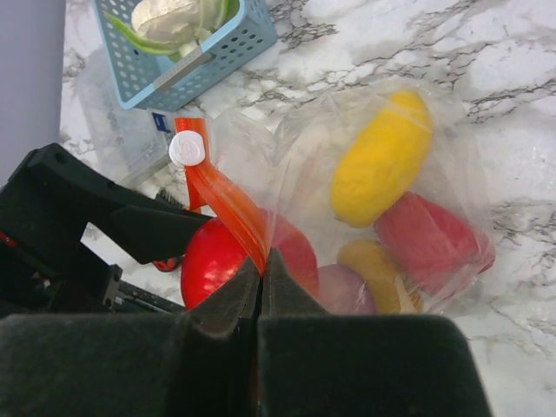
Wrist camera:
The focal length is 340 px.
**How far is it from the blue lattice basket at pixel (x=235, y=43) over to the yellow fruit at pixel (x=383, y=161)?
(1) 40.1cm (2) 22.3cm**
(2)

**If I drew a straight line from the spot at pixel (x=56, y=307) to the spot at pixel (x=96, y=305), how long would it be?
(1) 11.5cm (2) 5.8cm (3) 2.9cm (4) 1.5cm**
(3)

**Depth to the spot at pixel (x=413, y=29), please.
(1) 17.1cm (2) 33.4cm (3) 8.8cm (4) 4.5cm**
(2)

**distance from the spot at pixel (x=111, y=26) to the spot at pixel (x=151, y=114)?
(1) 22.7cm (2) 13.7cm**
(2)

